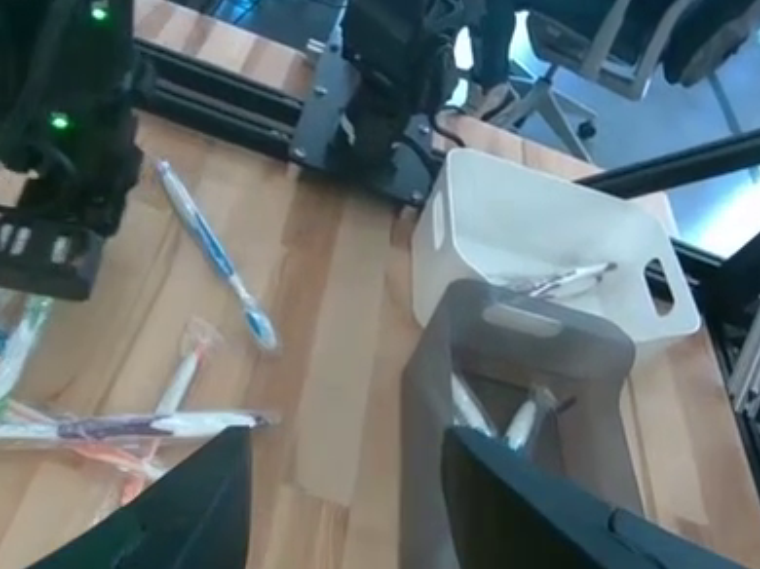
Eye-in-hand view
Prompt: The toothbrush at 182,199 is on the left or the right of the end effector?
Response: left

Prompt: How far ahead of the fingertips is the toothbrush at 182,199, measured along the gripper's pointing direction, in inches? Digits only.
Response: 15.4

